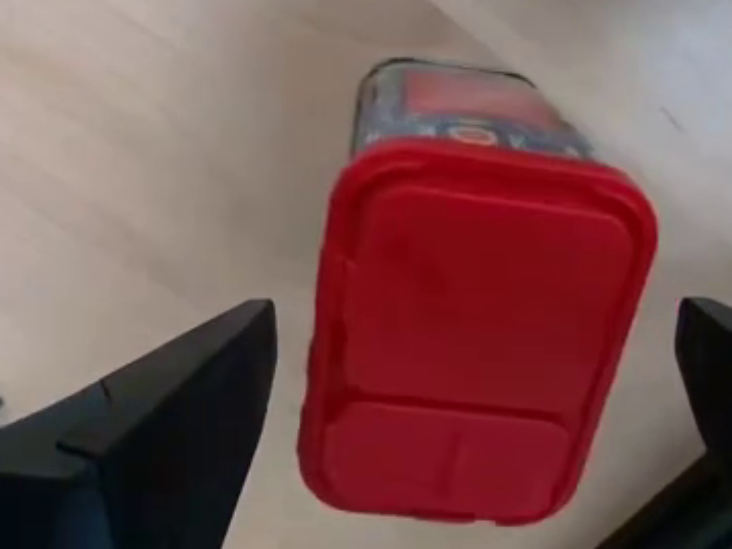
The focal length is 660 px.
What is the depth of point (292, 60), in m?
0.161
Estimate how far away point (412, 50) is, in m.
0.160
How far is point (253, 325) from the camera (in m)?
0.093
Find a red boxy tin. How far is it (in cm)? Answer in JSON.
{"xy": [484, 262], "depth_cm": 9.3}
